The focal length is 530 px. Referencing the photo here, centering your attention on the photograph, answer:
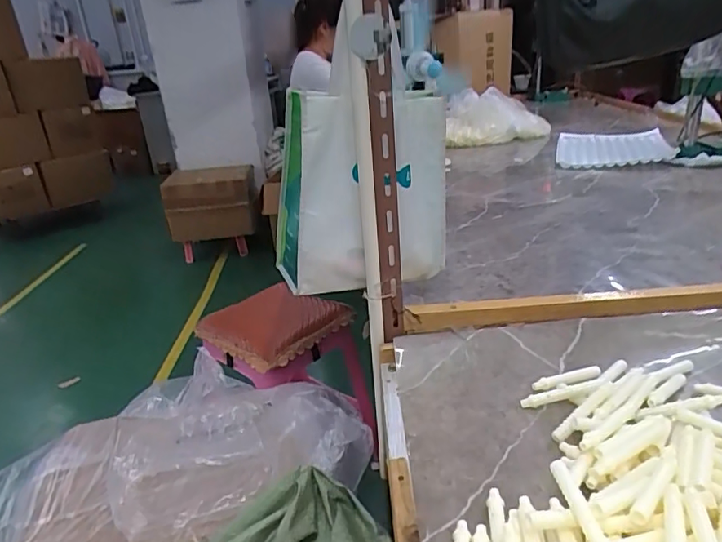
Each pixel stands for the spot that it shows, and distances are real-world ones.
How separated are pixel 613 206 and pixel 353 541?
841 millimetres

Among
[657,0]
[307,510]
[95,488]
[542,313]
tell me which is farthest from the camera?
[95,488]

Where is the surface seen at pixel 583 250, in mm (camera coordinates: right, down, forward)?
(415, -39, 989)

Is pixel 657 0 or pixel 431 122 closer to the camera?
pixel 657 0

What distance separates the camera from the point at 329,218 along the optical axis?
2.335ft

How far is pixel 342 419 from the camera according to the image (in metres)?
0.90

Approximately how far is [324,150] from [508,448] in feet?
1.36

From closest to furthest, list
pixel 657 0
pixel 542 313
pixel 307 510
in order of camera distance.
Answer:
pixel 657 0 → pixel 307 510 → pixel 542 313

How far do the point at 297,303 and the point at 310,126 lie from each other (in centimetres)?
75.2

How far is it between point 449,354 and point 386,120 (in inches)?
12.90

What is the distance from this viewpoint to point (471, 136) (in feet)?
6.07

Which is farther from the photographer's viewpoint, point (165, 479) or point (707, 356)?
point (165, 479)

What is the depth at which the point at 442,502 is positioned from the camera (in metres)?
0.53

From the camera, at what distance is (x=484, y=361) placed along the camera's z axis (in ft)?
2.41

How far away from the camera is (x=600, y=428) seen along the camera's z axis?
0.56m

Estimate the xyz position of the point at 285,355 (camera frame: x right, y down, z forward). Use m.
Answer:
(-0.166, 0.186, 1.172)

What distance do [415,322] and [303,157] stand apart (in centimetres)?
28.6

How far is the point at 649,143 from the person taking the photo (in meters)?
1.72

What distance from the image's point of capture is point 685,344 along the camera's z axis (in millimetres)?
726

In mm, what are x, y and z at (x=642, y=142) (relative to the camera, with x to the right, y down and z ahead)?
(912, -416, 1720)

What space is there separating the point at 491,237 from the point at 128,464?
0.76 m

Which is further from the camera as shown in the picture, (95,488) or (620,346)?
(95,488)

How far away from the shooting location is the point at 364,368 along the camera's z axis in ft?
4.17
